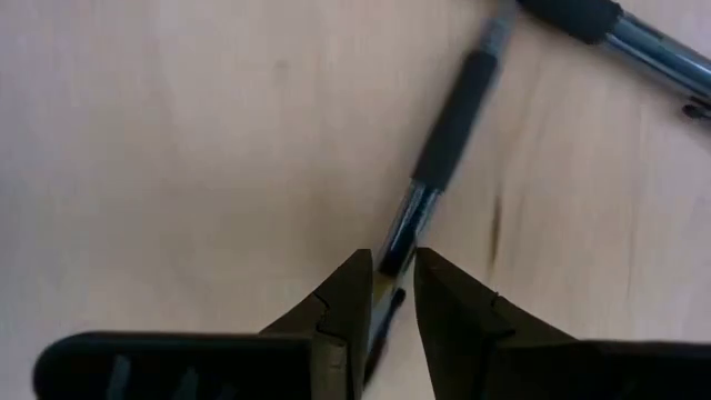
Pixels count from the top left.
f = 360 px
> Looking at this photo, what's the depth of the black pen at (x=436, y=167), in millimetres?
106 millimetres
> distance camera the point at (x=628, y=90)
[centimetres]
10.6 centimetres
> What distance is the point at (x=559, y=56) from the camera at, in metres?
0.104 metres
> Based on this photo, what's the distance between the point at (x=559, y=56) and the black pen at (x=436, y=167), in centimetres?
4.8 centimetres
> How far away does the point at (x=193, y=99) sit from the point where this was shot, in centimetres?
10.8 centimetres
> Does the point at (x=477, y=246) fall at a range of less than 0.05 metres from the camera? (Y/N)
N
